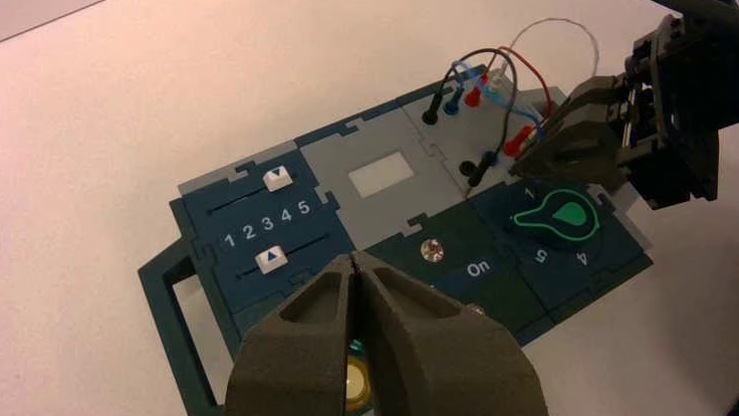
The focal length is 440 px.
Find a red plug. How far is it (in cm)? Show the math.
Position in the image: (511, 148)
Edges: (508, 155), (525, 126)
Apparent span = √((525 - 508)² + (155 - 126)²) = 34 px
Real span ≈ 2.8 cm
Distance from the camera = focal length · real span / apparent span = 440 · 2.8 / 34 = 36.2 cm
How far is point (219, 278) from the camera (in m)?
0.306
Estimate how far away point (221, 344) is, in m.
0.363
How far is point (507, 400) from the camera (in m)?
0.069
